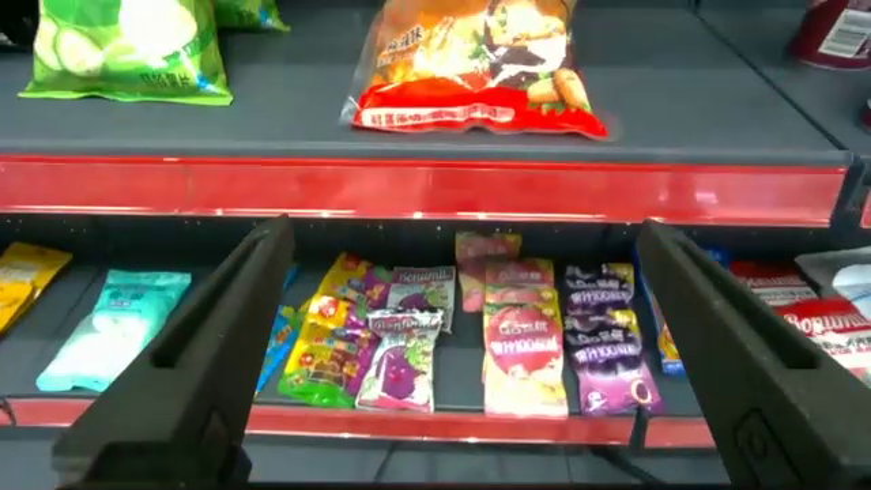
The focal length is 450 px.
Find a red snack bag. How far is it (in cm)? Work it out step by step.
Position in the image: (477, 60)
Edges: (360, 61), (577, 69)
Size in the image = sqrt((577 - 360)^2 + (69 - 61)^2) = 217 px
Actual size: about 15.6 cm
Distance = focal length * actual size / size in the image = 450 * 15.6 / 217 = 32.4 cm
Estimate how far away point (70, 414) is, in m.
0.595
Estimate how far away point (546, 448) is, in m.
0.939
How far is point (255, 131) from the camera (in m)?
0.318
